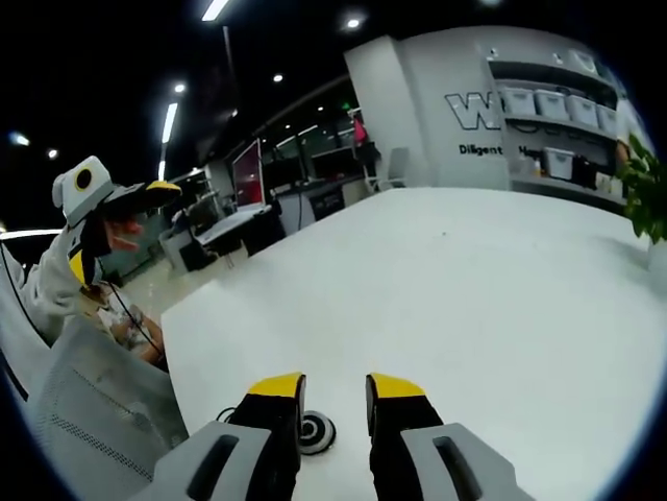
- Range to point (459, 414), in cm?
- About 13.9 centimetres from the camera.
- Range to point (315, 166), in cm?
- About 342.3 centimetres from the camera.
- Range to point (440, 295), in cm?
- About 29.1 centimetres from the camera.
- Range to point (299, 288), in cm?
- About 40.5 centimetres from the camera.
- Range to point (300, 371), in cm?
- About 23.4 centimetres from the camera.
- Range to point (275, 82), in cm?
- About 254.3 centimetres from the camera.
